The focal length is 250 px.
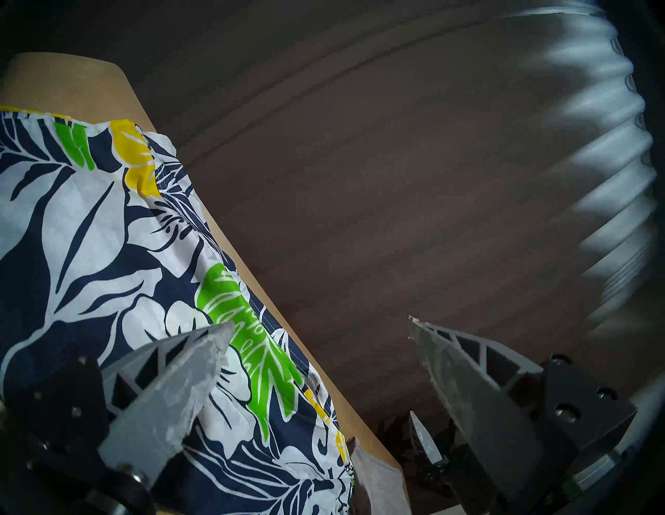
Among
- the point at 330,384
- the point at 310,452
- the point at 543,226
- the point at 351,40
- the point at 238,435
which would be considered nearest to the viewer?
the point at 238,435

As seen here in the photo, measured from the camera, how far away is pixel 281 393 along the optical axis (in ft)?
0.790

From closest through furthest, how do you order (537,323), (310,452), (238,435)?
(238,435) → (310,452) → (537,323)

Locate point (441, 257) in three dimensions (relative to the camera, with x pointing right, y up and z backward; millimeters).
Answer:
(462, -7, -997)

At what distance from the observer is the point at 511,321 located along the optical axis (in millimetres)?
1146

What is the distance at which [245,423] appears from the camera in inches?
6.98

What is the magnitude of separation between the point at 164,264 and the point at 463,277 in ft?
3.609

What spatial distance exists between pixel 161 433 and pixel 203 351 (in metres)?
0.030

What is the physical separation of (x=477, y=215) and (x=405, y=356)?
0.724 metres

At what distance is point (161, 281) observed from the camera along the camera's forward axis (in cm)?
19.6

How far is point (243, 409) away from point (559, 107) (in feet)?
4.543

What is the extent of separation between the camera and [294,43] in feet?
2.275

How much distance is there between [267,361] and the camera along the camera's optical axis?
0.788 ft

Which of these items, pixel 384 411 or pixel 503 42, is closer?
pixel 503 42

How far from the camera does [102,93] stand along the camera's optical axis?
9.05 inches

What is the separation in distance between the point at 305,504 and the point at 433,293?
100.9 cm

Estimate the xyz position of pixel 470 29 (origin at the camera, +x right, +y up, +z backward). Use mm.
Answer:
(490, 773, -686)

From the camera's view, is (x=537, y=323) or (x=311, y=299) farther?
(x=537, y=323)

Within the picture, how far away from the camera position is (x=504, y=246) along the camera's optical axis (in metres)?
0.997

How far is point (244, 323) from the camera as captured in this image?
241 millimetres

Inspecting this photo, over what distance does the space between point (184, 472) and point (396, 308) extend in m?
1.039

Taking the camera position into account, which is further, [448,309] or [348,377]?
[348,377]

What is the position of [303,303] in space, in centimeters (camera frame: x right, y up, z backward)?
(-9.9, -20.0, -106.0)
